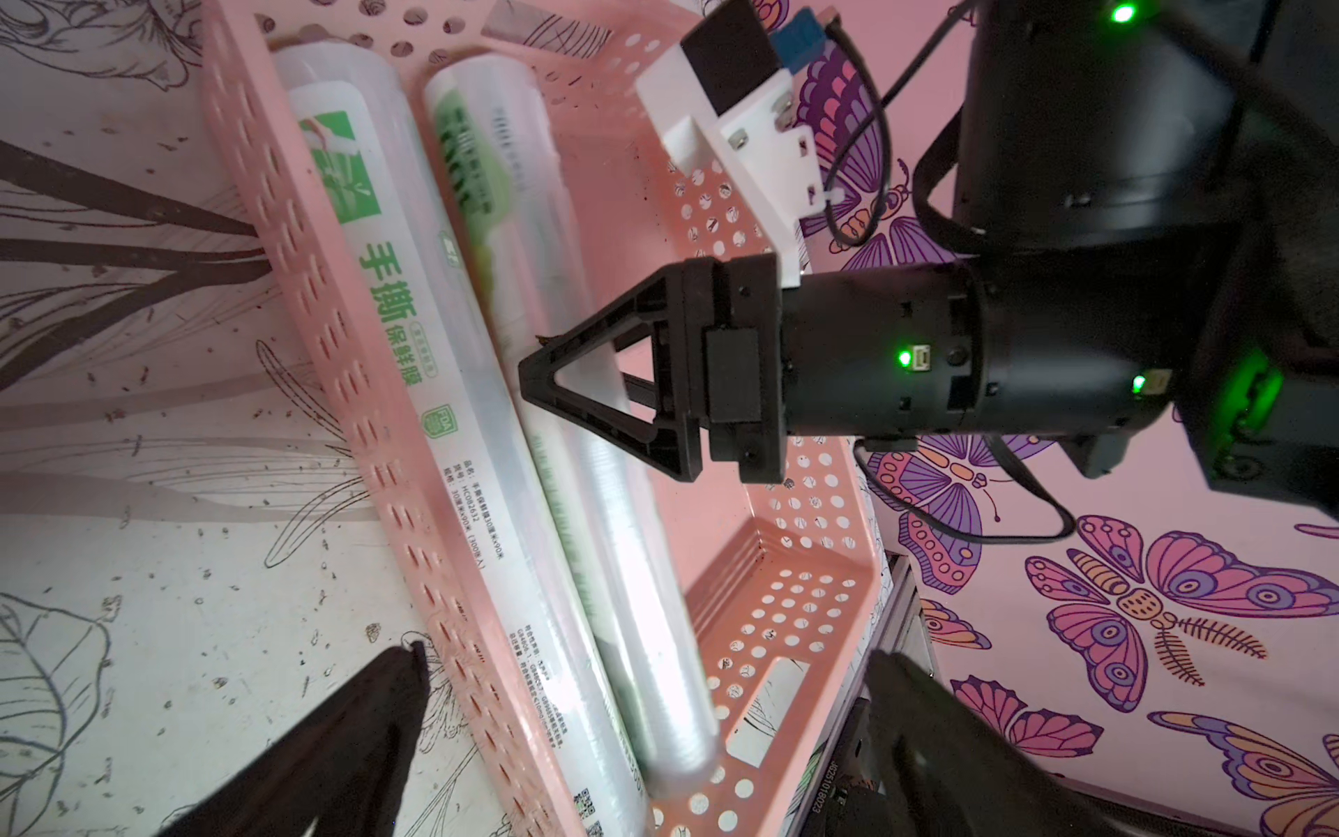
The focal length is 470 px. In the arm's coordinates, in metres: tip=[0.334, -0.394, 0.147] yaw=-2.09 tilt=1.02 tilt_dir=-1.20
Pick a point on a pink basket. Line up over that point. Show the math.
Pink basket: pixel (774, 550)
Where the gripper would land: (491, 634)
Error right in the picture ≈ 0.254 m
Error up in the picture ≈ 0.017 m
Picture right, in the arm's axes = (cos(yaw), sin(yaw)) = (cos(-2.09), sin(-2.09)) = (-0.496, -0.868)
Picture up, in the arm's axes = (-sin(yaw), cos(yaw)) = (0.868, -0.496)
Move = error right * picture right + error up * picture up = 0.254 * (-0.496, -0.868) + 0.017 * (0.868, -0.496) = (-0.111, -0.229) m
Target = tip + move = (0.334, -0.394) + (-0.111, -0.229) = (0.223, -0.623) m
Length of the move = sqrt((-0.111)^2 + (-0.229)^2) = 0.254 m
Lined up already (within 0.02 m)? 0.254 >= 0.02, so no
